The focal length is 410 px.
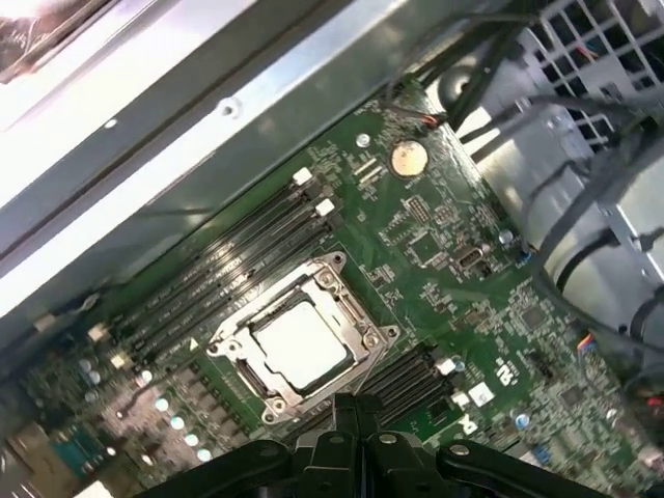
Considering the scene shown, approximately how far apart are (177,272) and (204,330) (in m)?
0.039

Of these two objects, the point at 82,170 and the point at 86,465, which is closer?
the point at 82,170

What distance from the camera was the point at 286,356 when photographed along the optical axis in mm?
247

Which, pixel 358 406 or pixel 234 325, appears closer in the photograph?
pixel 358 406

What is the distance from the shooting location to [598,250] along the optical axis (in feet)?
0.845

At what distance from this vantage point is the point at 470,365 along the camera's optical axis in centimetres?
25.7

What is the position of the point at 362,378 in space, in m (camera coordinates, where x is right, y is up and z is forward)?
(0.020, -0.077, 0.257)

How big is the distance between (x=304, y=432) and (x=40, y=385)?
0.170 metres

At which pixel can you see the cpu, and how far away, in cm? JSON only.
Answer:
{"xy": [299, 343], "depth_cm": 24.6}

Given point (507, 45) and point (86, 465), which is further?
point (86, 465)

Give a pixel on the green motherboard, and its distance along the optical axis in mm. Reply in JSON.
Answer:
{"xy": [436, 239], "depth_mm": 246}

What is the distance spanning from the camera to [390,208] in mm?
243

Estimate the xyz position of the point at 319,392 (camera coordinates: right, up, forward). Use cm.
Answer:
(-0.7, -8.6, 25.5)

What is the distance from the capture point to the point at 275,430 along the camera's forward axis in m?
0.262

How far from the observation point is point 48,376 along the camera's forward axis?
0.847 ft

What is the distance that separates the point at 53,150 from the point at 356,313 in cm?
21.8

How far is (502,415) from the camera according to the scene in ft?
0.857

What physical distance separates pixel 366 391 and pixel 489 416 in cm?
8.1

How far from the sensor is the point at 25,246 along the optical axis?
94 mm
